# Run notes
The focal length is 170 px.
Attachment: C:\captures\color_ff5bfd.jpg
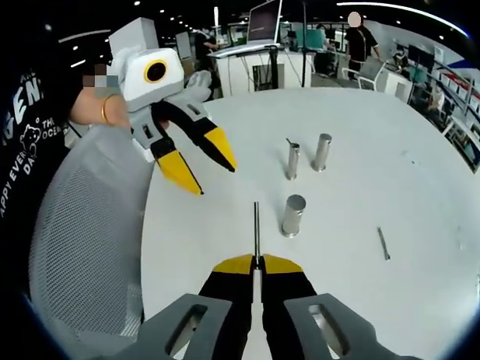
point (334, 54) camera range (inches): 103.5
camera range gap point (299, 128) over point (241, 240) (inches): 5.9
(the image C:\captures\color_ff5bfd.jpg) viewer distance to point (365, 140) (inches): 11.9
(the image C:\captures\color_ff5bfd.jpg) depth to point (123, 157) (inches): 11.3
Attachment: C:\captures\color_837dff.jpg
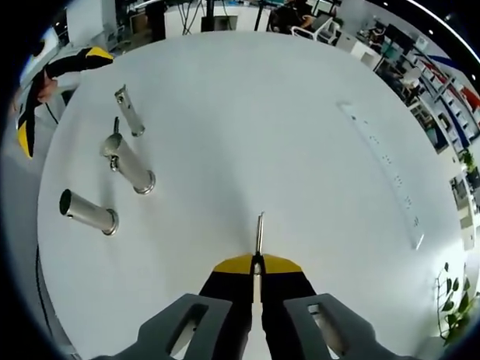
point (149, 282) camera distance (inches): 4.3
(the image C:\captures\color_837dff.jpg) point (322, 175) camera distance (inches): 6.8
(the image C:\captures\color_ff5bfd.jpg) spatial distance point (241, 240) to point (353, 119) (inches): 17.1
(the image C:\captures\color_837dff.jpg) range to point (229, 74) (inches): 9.4
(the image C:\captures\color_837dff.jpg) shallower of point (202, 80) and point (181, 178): point (181, 178)
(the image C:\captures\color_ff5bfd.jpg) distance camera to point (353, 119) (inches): 14.3
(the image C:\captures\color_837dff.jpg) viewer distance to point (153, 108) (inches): 7.6
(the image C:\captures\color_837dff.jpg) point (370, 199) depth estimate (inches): 6.5
